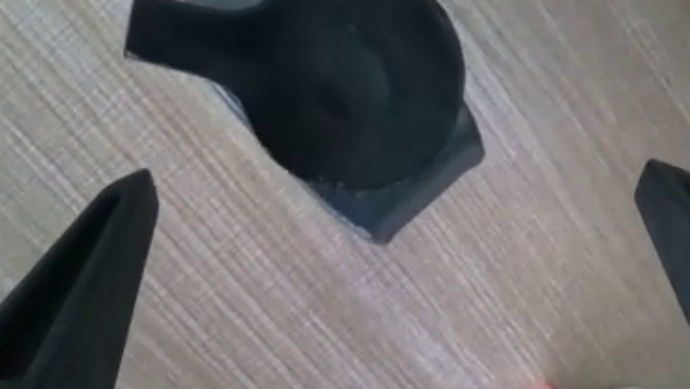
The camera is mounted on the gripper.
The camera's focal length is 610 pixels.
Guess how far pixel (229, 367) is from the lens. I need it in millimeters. 227 mm
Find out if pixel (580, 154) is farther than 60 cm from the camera no
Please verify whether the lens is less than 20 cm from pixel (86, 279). yes
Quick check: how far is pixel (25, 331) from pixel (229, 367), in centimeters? 15.4 cm
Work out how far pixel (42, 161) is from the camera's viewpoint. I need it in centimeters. 20.9 cm
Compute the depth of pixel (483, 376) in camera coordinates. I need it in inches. 9.4 in
